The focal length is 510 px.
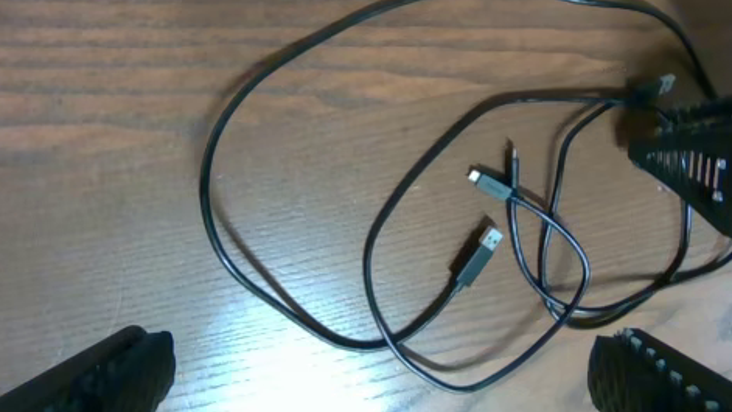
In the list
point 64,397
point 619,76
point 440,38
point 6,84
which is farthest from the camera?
point 619,76

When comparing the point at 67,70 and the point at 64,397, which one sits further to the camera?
the point at 67,70

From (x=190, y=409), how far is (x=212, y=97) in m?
0.175

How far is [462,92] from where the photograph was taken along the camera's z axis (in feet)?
1.001

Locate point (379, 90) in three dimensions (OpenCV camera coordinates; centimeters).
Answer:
(0.8, -6.7, 29.3)

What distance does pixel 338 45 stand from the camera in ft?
0.932

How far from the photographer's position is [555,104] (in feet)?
1.054

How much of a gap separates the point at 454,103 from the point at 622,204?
0.144m

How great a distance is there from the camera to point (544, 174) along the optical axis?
0.326 m

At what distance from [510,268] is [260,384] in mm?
170

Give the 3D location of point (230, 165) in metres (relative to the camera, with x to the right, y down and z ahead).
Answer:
(-0.074, -0.022, 0.280)

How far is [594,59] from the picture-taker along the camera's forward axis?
323mm

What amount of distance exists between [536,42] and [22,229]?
0.309 m

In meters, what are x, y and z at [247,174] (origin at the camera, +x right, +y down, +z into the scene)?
(-0.065, -0.018, 0.282)

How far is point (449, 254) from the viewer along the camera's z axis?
0.318 meters

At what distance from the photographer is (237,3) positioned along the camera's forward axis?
268 mm

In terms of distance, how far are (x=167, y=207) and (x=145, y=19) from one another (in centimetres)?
9.9

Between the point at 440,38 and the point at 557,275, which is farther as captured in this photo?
the point at 557,275

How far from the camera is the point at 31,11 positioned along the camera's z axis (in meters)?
0.247

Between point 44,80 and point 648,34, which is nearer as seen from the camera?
point 44,80

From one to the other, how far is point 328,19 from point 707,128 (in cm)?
22.6

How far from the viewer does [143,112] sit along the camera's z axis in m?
0.265

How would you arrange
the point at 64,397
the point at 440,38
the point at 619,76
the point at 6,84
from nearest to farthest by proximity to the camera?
1. the point at 64,397
2. the point at 6,84
3. the point at 440,38
4. the point at 619,76
